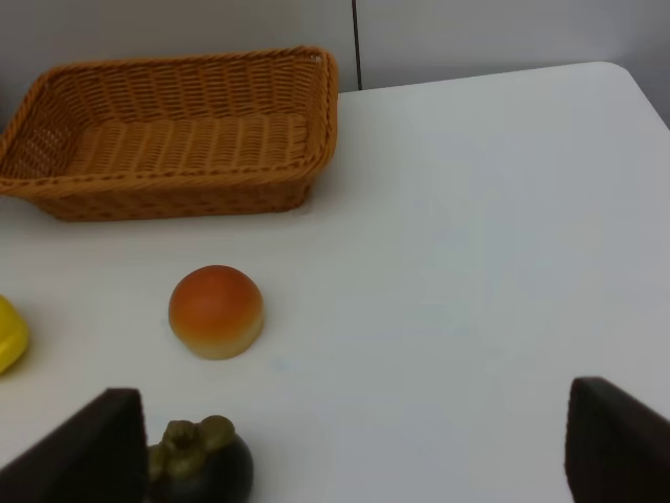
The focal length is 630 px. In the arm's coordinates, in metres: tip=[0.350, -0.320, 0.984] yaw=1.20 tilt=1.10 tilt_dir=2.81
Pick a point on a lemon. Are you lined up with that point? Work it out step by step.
Lemon: at (19, 340)
Where the gripper would land if it went straight down: below the image
Offset right in the image ≈ -0.250 m
Offset up in the image ≈ 0.196 m
Image right, in the arm's axes = (cos(yaw), sin(yaw)) = (cos(1.20), sin(1.20)) = (0.362, 0.932)
Image up, in the arm's axes = (-sin(yaw), cos(yaw)) = (-0.932, 0.362)
Move = offset right * image right + offset up * image up = -0.250 * (0.362, 0.932) + 0.196 * (-0.932, 0.362) = (-0.273, -0.162) m
Goal = tip + move = (0.350, -0.320) + (-0.273, -0.162) = (0.077, -0.482) m
Length of the move = sqrt((-0.273)^2 + (-0.162)^2) = 0.317 m
Lined up (within 0.02 m)? 0.317 >= 0.02, so no
